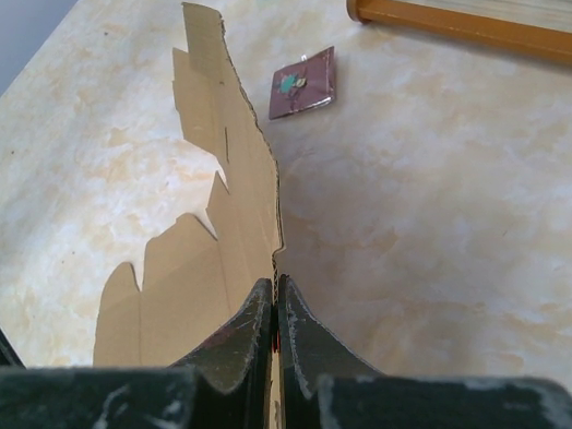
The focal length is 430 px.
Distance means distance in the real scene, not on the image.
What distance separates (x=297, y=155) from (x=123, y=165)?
0.21 metres

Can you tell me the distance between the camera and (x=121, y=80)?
21.85 inches

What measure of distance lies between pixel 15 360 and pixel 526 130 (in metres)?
0.51

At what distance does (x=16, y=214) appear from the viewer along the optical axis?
52.9cm

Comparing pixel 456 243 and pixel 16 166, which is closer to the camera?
pixel 456 243

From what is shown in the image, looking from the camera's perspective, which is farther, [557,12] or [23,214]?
[23,214]

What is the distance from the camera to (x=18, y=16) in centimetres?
69.8

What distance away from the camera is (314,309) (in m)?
0.31

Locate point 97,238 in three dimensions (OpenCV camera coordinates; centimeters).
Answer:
(-19.7, 2.5, 44.6)

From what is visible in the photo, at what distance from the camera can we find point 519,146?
302 mm

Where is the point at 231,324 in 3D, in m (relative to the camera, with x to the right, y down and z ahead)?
(-0.013, 0.026, 0.100)

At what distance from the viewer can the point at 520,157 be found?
29.9 centimetres

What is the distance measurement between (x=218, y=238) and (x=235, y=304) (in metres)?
0.06

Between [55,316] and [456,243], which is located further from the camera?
[55,316]

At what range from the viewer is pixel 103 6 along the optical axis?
0.67 m

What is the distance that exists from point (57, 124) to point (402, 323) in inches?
20.48

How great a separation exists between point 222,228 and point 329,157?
0.368 ft

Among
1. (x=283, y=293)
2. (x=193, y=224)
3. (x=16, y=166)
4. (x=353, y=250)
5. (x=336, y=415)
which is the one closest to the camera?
(x=336, y=415)

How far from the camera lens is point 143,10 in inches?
23.92

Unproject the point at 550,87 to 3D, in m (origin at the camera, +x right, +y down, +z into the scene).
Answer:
(0.193, -0.092, 0.311)

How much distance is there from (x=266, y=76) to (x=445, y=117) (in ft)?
0.62

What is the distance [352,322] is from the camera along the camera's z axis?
298 mm

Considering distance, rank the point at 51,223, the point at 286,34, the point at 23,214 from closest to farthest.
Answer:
the point at 286,34 < the point at 51,223 < the point at 23,214
